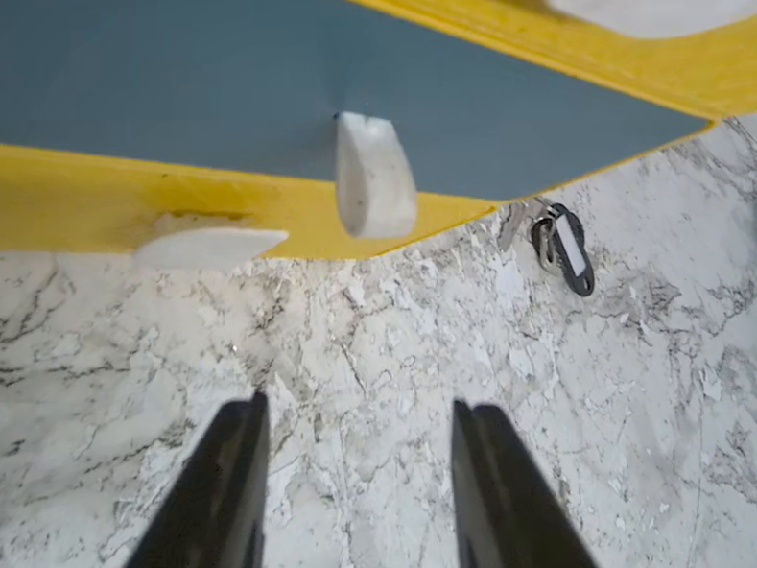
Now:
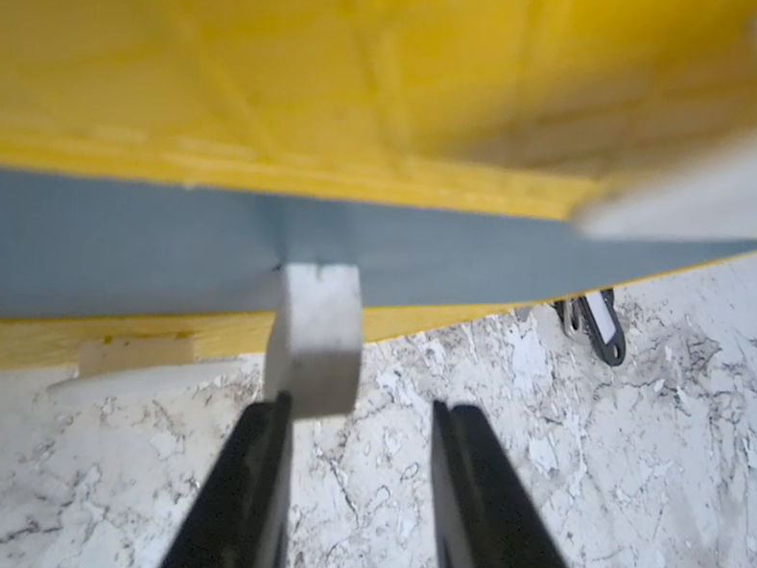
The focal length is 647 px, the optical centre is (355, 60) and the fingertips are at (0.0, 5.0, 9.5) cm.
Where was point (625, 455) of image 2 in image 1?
[593, 371]
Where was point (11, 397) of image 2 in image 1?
[86, 266]
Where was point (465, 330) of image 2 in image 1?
[454, 252]
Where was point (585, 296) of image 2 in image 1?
[558, 232]
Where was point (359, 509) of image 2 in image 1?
[366, 386]
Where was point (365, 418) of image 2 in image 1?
[370, 315]
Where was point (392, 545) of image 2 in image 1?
[394, 417]
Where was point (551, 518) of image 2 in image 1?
[528, 416]
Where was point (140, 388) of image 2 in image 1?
[192, 260]
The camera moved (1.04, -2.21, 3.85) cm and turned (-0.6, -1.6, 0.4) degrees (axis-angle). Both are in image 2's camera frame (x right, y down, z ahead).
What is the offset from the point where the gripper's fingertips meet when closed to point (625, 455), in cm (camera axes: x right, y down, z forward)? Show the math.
In image 1: (593, 371)
Lens distortion: small
Without the rotation = (593, 371) rotated by (0.6, 1.6, -0.4) degrees = (615, 364)
Parallax in y = 364 - 455 = -91 px
Pixels from centre = 364 - 60 = 304 px
Depth = (focal length * move down - pixels from centre * move ahead) / parallax = (647 * (-2.21) - 304 * 3.85) / (-91) = (-1429.87 - 1170.4) / (-91) = -2600.27 / (-91) = 28.6 cm
Right of the camera ≈ 11.9 cm
Down from the camera ≈ 16.3 cm
From the fingertips = (right, down, depth) - fingertips = (11.9, 16.3, 28.6) - (0.0, 5.0, 9.5) = (11.9, 11.3, 19.1) cm
If I closed now, would that point be between the fingertips? no
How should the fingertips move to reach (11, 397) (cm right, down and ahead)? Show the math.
In image 1: (86, 266)
Lens distortion: small
Without the rotation = (86, 266) rotated by (0.6, 1.6, -0.4) degrees = (109, 258)
Parallax in y = 258 - 397 = -139 px
Pixels from centre = 258 - 60 = 198 px
Depth = (focal length * move down - pixels from centre * move ahead) / parallax = (647 * (-2.21) - 198 * 3.85) / (-139) = (-1429.87 - 762.3) / (-139) = -2192.17 / (-139) = 15.8 cm
Right of the camera ≈ -8.4 cm
Down from the camera ≈ 7.7 cm
From the fingertips = (right, down, depth) - fingertips = (-8.4, 7.7, 15.8) - (0.0, 5.0, 9.5) = (-8.4, 2.7, 6.3) cm
If I closed now, would that point be between the fingertips? no
